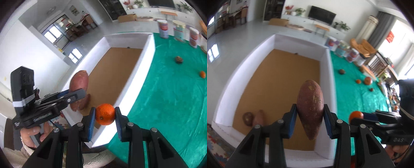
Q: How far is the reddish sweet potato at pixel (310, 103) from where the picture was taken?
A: 9.8 centimeters
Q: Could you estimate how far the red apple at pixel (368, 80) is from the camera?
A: 46.8 centimeters
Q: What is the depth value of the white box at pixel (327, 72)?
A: 29.2 centimeters
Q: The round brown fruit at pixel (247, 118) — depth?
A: 16.0 centimeters
